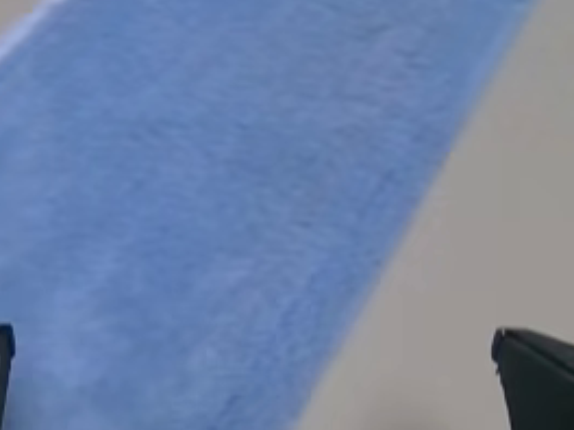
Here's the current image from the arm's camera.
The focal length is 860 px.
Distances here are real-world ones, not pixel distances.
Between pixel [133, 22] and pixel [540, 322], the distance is 0.129 m.
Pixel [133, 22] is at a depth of 0.234 m.
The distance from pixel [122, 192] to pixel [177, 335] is 0.040 m.
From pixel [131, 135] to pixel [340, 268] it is 0.061 m.
